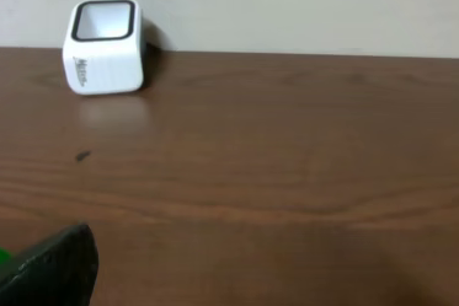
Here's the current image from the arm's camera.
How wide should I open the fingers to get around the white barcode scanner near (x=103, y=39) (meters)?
Width-wise, the white barcode scanner near (x=103, y=39) comes in at 0.089 meters.
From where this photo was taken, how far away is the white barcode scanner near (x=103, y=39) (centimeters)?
The white barcode scanner near (x=103, y=39) is at a depth of 47.6 centimeters.
